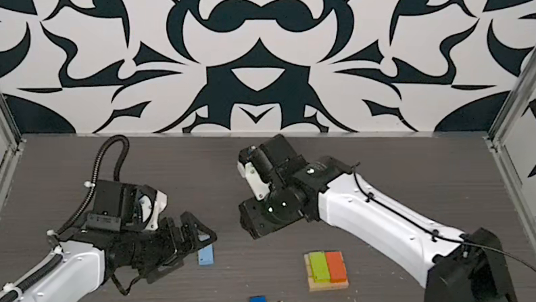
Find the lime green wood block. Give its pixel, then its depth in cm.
(318, 259), 99.2 cm
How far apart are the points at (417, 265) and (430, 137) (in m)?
0.784
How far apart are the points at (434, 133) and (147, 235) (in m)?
0.826
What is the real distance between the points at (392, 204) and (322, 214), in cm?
9.6
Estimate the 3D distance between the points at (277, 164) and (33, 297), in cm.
37.6
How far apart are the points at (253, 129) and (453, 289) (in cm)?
80.2
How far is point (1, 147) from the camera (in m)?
1.263
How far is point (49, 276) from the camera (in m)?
0.561
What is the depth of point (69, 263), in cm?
60.2
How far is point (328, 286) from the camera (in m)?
0.968
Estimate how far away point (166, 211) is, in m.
0.881
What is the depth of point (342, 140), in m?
1.261
